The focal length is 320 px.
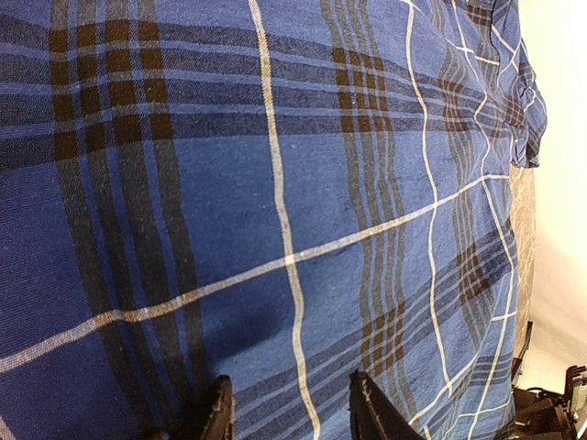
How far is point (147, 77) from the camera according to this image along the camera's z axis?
8.0 centimetres

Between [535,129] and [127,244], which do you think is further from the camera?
[535,129]

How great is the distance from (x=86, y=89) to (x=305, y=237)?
0.089 meters

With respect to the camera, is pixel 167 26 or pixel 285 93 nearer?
pixel 167 26

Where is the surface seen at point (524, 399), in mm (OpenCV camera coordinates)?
(432, 322, 390)

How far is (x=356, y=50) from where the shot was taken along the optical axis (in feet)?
0.425

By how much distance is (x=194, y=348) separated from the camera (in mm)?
92

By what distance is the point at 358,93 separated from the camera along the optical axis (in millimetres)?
131

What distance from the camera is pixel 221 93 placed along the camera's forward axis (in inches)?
3.74

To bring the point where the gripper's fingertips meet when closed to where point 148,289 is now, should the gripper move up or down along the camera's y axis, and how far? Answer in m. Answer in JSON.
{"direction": "up", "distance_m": 0.035}

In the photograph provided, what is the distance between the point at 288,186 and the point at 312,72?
0.049 m

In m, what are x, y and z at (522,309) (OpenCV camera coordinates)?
(0.407, 0.151, 0.420)

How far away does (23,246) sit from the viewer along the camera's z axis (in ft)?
0.204

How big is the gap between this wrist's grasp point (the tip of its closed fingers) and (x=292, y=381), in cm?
2.6

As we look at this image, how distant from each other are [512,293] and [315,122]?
0.776 feet

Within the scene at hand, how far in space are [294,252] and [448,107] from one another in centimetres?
16.3

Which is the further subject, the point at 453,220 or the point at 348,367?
the point at 453,220

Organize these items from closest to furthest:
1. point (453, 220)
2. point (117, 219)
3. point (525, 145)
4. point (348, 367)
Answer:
1. point (117, 219)
2. point (348, 367)
3. point (453, 220)
4. point (525, 145)

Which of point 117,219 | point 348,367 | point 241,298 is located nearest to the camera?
point 117,219

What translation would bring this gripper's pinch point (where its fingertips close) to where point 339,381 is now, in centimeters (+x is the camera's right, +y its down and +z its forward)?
(2.3, 2.1, 4.1)

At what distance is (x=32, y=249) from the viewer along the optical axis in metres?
0.064

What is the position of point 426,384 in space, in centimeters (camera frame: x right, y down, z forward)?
(9.3, 10.7, 17.3)

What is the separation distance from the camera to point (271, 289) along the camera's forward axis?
108 millimetres

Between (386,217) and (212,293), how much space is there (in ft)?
0.297

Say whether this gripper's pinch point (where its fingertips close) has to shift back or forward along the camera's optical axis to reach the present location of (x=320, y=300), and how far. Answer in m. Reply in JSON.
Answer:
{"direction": "forward", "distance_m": 0.029}

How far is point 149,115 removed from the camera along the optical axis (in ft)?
0.266
